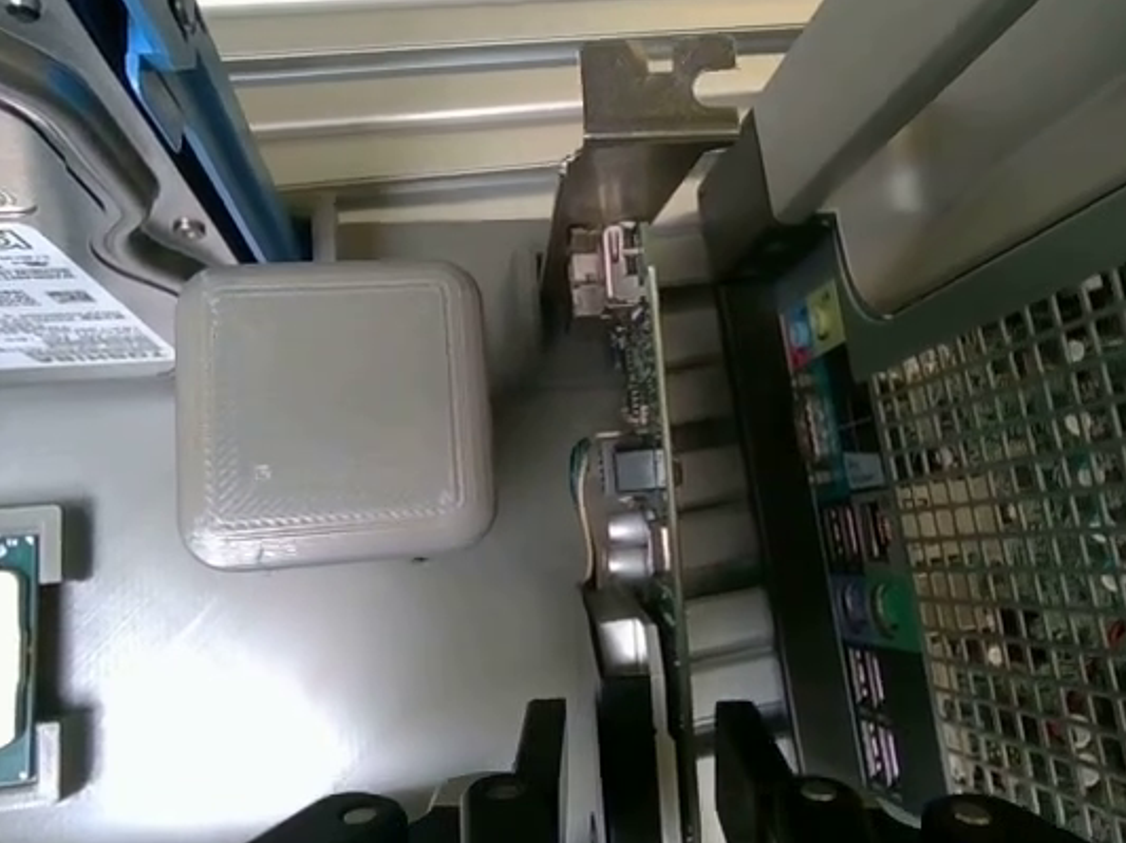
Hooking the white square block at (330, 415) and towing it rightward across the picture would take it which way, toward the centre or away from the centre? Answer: toward the centre
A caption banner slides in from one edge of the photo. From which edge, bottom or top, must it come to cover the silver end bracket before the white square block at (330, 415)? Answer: top
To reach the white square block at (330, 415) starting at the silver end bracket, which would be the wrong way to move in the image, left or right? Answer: right
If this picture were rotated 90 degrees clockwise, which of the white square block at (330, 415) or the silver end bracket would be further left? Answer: the white square block
